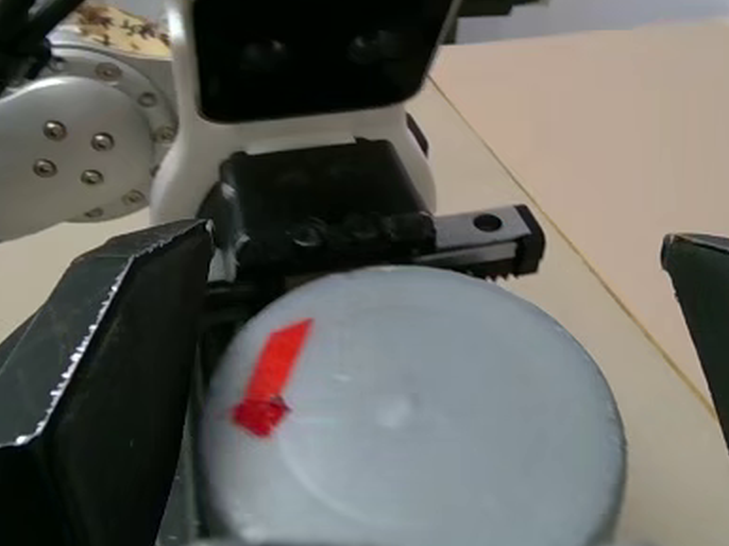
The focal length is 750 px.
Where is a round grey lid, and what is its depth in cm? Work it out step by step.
Pixel: (401, 409)
Opposite edges: (225, 359), (618, 505)
Apparent span = sqrt((618 - 225)**2 + (505 - 359)**2) = 419 px
True span ~ 4.9 cm
Depth = focal length * true span / apparent span = 750 * 4.9 / 419 = 8.8 cm
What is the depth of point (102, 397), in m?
0.064
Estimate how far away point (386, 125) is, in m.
0.154
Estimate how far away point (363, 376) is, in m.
0.091
